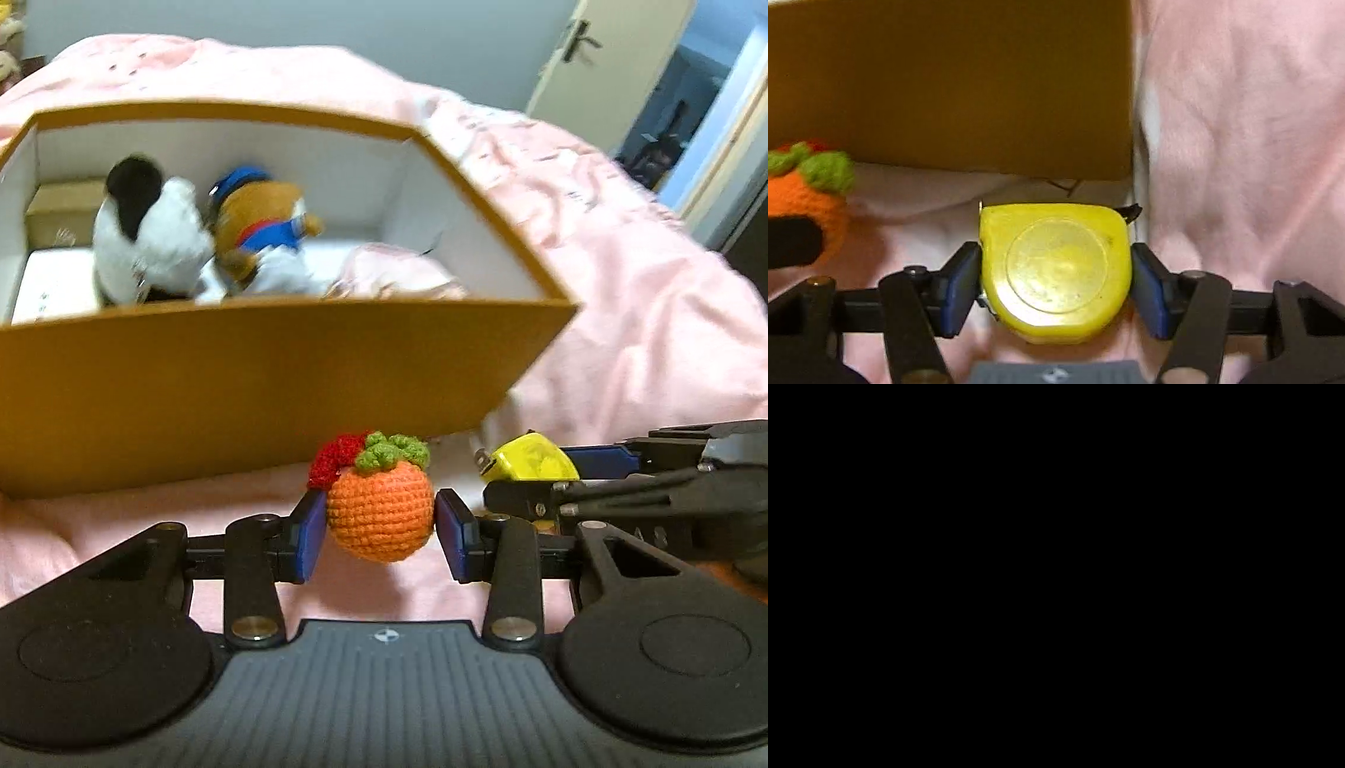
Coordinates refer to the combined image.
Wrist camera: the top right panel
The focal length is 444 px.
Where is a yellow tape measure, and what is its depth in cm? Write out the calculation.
Pixel: (1055, 270)
Edges: (1055, 203), (1055, 345)
Apparent span = 345 - 203 = 142 px
Actual span ~ 4.2 cm
Depth = focal length * actual span / apparent span = 444 * 4.2 / 142 = 13.1 cm
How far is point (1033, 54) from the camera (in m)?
0.133
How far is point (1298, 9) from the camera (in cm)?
13.4
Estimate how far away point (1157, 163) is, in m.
0.163
